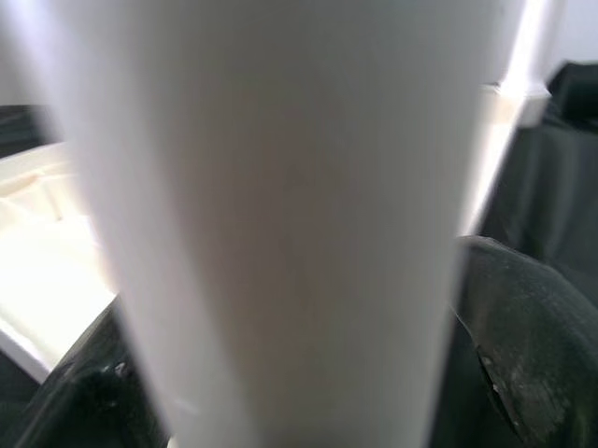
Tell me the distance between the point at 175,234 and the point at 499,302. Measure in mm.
67
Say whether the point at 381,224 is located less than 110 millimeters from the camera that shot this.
yes
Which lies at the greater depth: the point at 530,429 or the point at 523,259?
point at 523,259
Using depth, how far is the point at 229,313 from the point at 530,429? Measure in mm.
63
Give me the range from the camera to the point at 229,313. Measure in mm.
90
